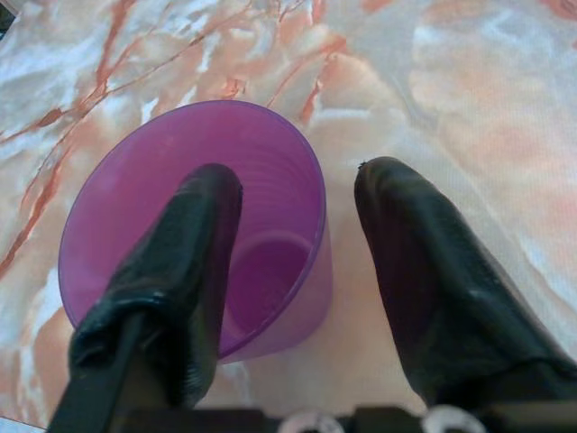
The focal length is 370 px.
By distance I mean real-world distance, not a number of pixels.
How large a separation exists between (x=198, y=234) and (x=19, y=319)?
0.200 meters

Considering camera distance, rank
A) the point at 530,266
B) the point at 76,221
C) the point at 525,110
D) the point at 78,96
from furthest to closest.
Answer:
the point at 78,96, the point at 525,110, the point at 530,266, the point at 76,221

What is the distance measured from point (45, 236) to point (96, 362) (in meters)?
0.204

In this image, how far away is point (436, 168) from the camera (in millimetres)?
160

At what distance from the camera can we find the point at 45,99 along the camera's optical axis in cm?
29.0

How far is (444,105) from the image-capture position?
17.5 cm

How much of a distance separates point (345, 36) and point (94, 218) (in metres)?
0.180

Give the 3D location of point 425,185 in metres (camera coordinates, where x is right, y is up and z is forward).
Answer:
(0.030, 0.006, 0.077)

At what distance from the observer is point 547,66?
0.168m

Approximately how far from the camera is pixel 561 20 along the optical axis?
0.585ft

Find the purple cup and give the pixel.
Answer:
[271,271]

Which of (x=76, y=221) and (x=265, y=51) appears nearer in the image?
(x=76, y=221)

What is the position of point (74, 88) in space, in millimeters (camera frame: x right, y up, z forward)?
(-165, 97, 285)

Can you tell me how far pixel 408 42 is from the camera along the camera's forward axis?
0.201 meters

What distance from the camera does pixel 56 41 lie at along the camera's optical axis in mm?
329

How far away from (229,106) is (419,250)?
7.3 cm

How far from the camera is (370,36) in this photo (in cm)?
21.3

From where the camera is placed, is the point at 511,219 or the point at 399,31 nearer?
the point at 511,219
